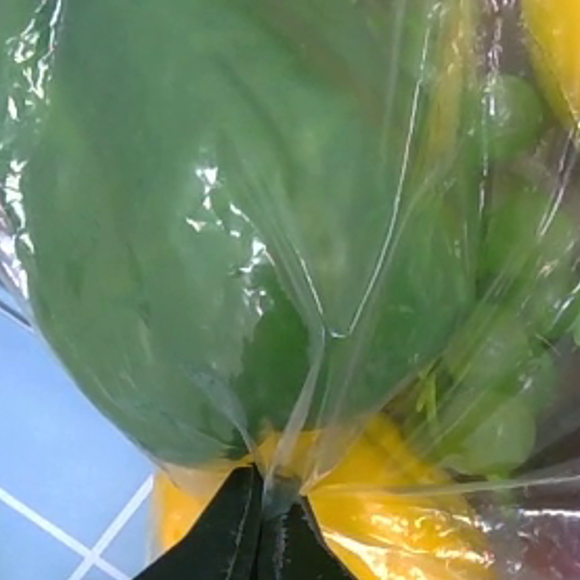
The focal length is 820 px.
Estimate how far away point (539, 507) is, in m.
0.186
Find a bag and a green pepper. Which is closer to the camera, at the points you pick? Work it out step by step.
Bag: at (493, 189), depth ≈ 18.0 cm
Green pepper: at (241, 260), depth ≈ 14.1 cm
Comparison: 14.1 < 18.0
Closer: green pepper
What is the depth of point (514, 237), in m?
0.181
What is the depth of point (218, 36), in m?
0.150
